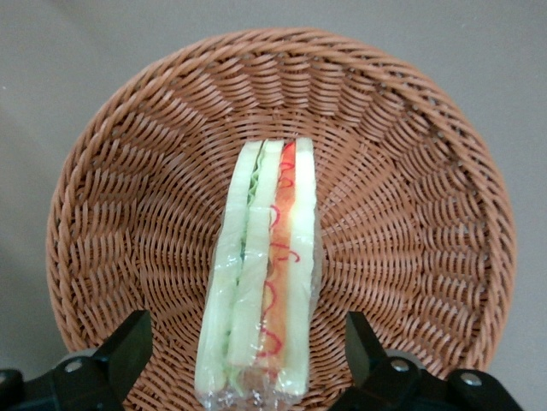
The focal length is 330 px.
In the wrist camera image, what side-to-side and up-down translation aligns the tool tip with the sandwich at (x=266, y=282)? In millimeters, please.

right: 8 mm / up: 20 mm

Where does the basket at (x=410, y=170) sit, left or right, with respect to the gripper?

right

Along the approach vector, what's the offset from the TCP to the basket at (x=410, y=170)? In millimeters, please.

79 mm

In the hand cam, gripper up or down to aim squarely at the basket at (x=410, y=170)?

up

